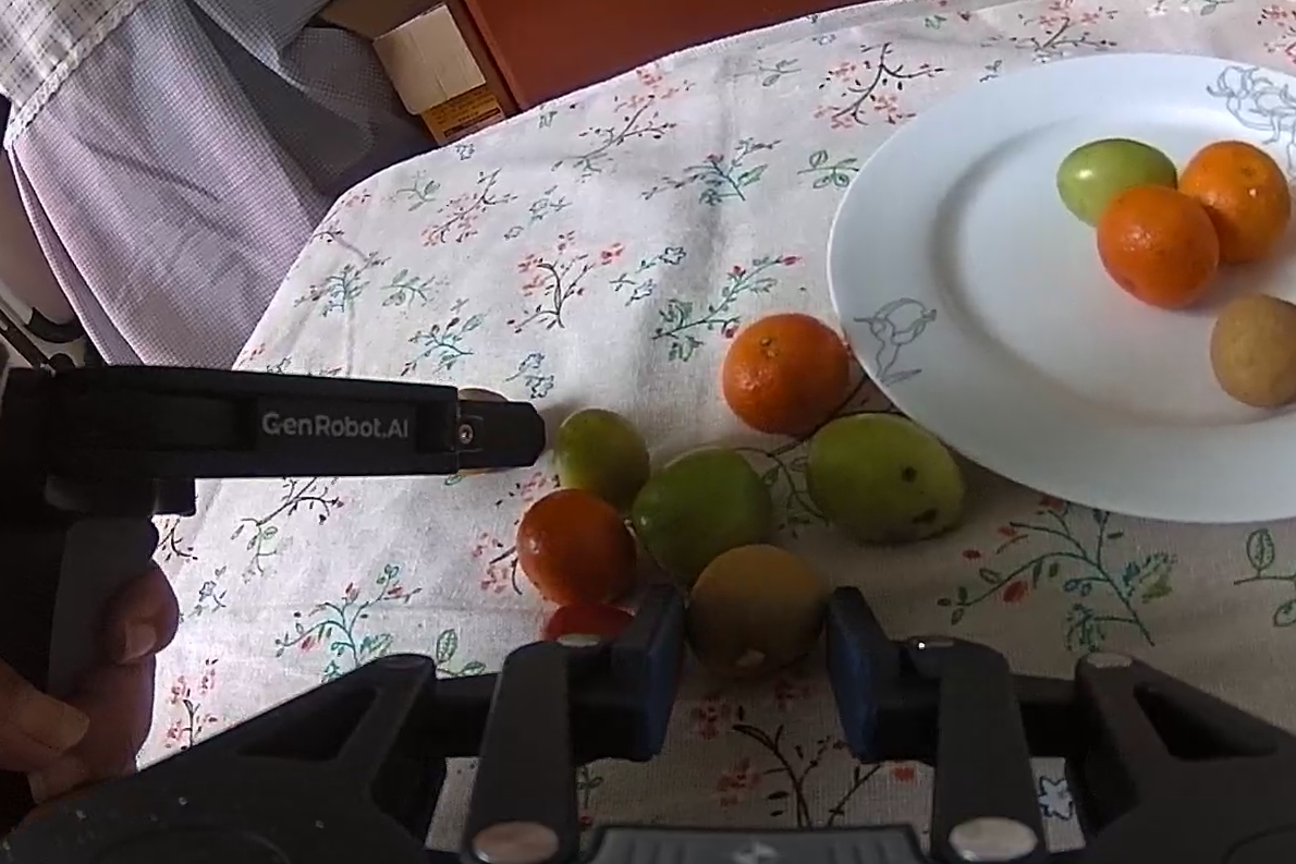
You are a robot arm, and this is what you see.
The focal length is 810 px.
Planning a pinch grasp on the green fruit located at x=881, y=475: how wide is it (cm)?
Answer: Looks like 3.5 centimeters.
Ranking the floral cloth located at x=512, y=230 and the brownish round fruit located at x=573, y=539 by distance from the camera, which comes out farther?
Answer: My answer is the floral cloth.
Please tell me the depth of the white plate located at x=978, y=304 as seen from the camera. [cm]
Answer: Estimated at 22.0 centimeters.
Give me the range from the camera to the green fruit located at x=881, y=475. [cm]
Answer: Maybe 17.3 centimeters.
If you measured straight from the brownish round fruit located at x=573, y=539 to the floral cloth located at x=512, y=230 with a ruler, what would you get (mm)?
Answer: Around 207 millimeters, point to point.
